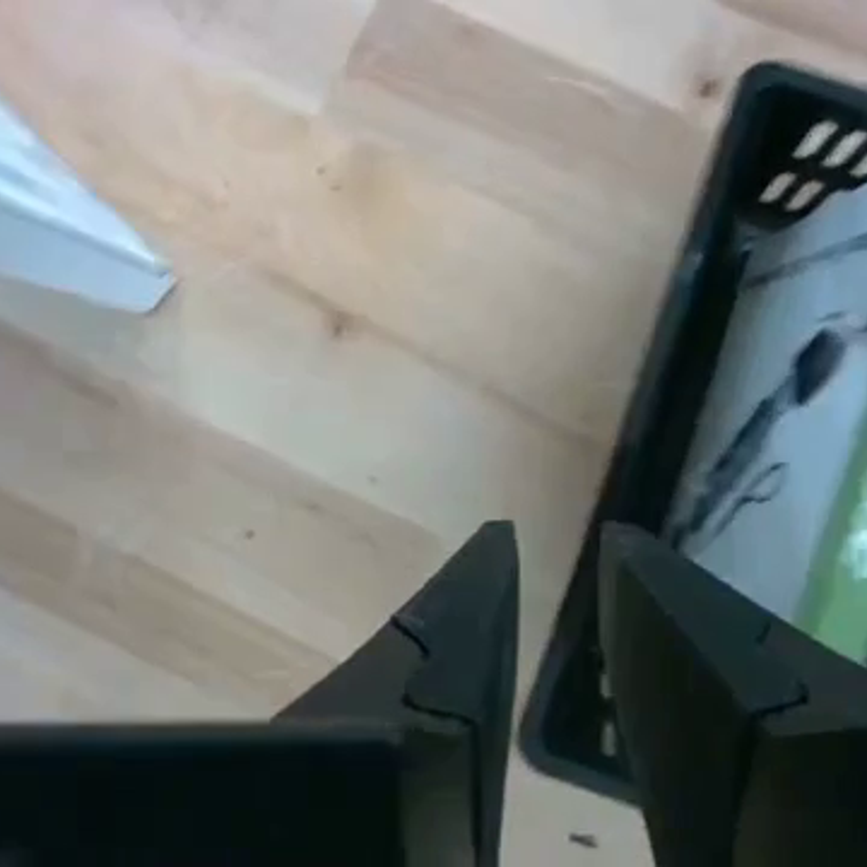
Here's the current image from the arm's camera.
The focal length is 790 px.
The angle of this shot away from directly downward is 8°.
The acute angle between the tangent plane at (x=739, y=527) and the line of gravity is 12°.
